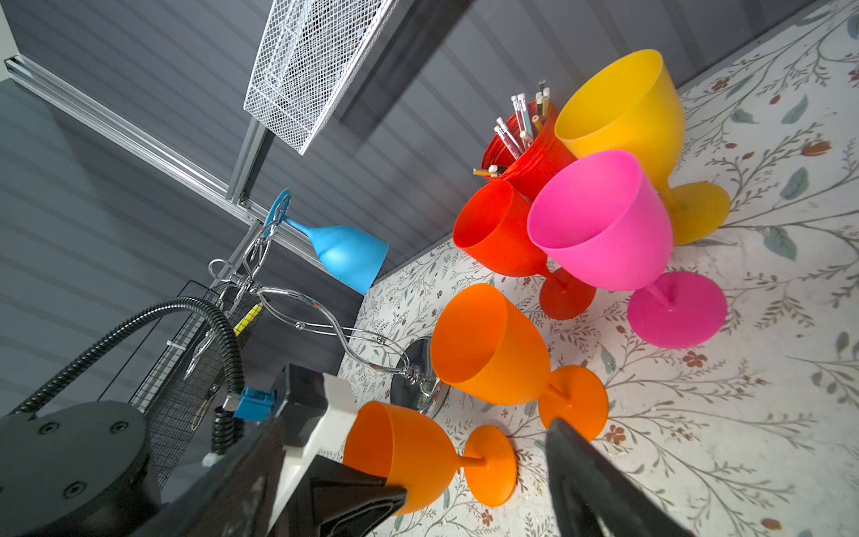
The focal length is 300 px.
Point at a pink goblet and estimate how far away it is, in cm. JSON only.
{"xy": [597, 217], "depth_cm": 26.3}
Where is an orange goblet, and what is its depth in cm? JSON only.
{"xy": [398, 444], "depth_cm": 24.3}
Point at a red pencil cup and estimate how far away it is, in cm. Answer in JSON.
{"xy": [547, 157], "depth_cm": 34.2}
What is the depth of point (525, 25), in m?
0.42
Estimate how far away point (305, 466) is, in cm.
16.7
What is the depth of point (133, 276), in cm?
67.3
